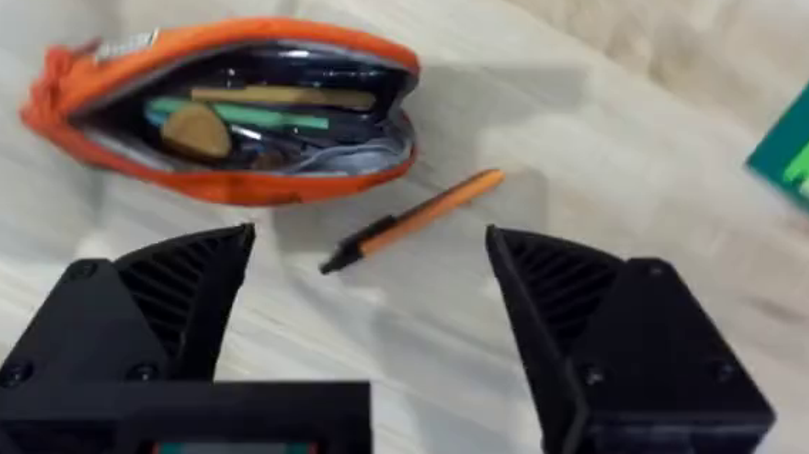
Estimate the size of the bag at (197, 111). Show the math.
Physical span ≈ 21.0 cm
Edge pixels: (22, 111), (402, 111)
Span in the image = 402 - 22 = 380 px
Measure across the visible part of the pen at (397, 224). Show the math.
Physical span ≈ 14.4 cm
Edge pixels: (320, 265), (501, 171)
Span in the image = √((501 - 320)² + (265 - 171)²) = 204 px
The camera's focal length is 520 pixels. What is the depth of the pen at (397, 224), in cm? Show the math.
Distance = focal length × physical span / span in the image = 520 × 14.4 / 204 = 36.7 cm
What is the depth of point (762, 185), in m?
0.371
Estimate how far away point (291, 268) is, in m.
0.377
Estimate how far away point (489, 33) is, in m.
0.348
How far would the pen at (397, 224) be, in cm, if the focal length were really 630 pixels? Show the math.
Distance = focal length × physical span / span in the image = 630 × 14.4 / 204 = 44.5 cm
